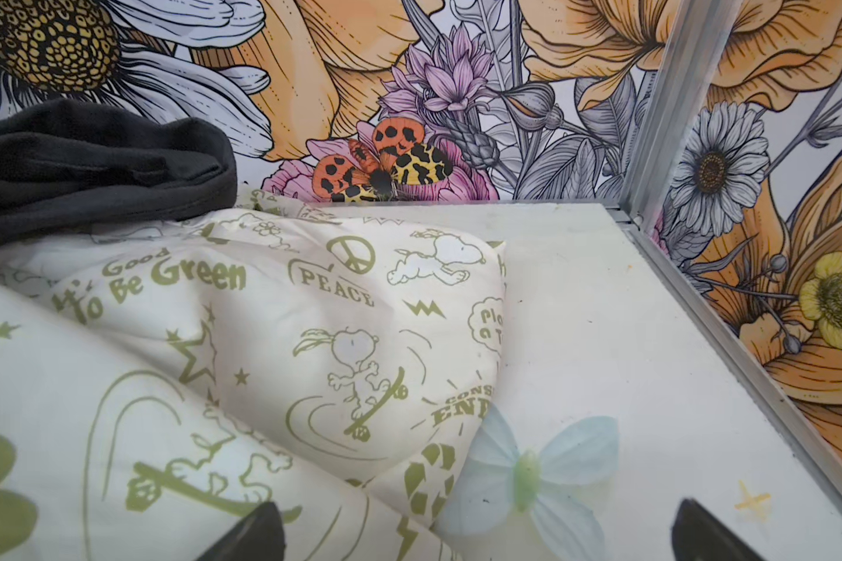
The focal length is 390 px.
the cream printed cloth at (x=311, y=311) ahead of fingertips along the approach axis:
12 cm
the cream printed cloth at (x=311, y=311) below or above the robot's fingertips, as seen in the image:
above
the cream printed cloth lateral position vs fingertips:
8 cm left
